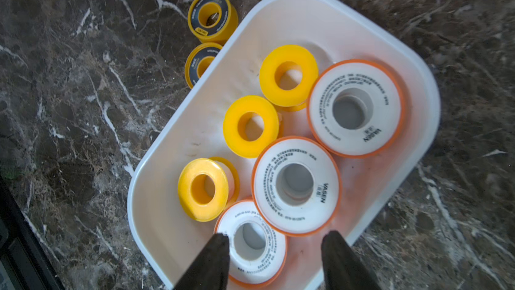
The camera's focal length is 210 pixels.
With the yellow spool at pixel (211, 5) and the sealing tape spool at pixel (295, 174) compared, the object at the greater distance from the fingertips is the yellow spool.
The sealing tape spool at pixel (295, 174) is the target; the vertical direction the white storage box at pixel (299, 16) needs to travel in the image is down.
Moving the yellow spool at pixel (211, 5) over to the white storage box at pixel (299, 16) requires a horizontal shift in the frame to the right.
